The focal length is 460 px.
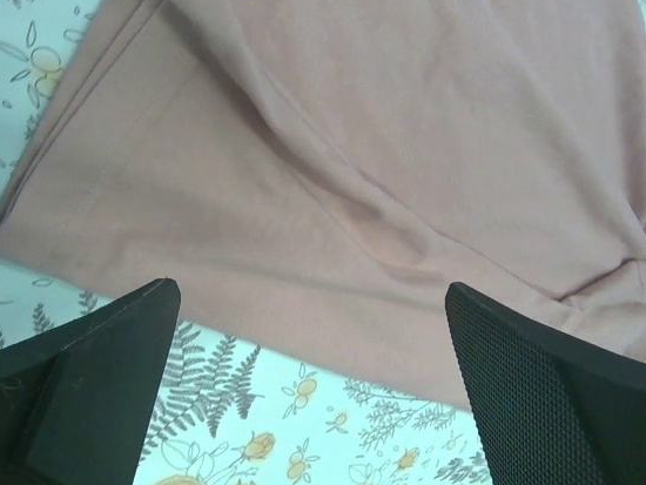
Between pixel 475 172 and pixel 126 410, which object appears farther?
pixel 475 172

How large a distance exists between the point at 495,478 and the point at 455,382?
258 mm

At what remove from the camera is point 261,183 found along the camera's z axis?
0.741ft

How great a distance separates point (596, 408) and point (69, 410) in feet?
0.298

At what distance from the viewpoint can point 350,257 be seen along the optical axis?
0.269 m

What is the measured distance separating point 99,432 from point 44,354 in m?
0.024

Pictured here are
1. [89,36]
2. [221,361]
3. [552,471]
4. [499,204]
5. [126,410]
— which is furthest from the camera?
[499,204]

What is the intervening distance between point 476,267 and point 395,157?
0.379ft

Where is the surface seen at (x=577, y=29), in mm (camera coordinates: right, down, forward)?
(176, -147, 317)

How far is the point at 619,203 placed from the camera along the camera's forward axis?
41.4 centimetres

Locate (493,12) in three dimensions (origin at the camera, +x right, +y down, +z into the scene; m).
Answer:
(0.102, -0.137, 0.273)

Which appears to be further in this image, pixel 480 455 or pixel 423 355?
pixel 480 455

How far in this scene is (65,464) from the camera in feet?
0.275

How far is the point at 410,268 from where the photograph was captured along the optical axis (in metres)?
0.297

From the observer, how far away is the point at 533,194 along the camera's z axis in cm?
34.3

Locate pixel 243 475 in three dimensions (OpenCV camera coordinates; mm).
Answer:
(-47, 138, 274)

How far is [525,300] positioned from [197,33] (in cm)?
31.6

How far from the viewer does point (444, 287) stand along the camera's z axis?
0.319 meters

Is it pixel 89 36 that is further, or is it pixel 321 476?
pixel 321 476

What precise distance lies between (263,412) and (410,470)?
0.523 feet

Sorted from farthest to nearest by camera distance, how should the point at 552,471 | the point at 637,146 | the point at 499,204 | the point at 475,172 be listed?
the point at 637,146 → the point at 499,204 → the point at 475,172 → the point at 552,471

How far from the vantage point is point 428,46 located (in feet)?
0.836

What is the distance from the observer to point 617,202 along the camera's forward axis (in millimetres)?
410
